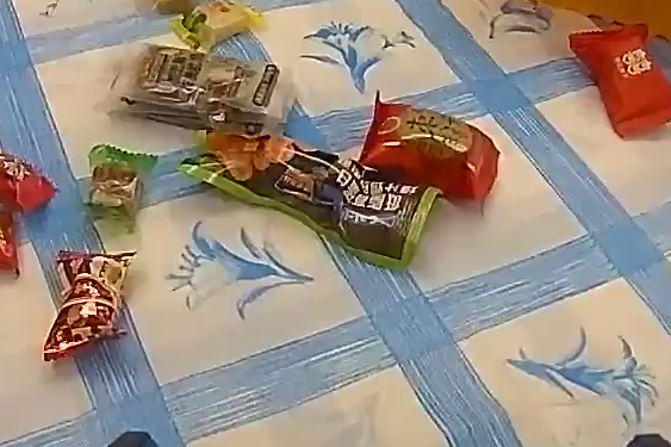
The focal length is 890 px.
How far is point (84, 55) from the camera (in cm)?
43.5
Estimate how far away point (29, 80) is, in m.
0.417
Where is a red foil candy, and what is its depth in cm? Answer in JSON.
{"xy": [8, 179], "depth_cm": 35.4}
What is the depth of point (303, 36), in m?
0.473
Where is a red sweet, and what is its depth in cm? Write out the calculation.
Pixel: (638, 98)
Opposite edges: (606, 30), (658, 127)
Span in the image = sqrt((658 - 606)^2 + (127 - 30)^2) = 110 px
Actual span ≈ 6.1 cm
Distance = focal length * actual span / span in the image = 890 * 6.1 / 110 = 49.4 cm
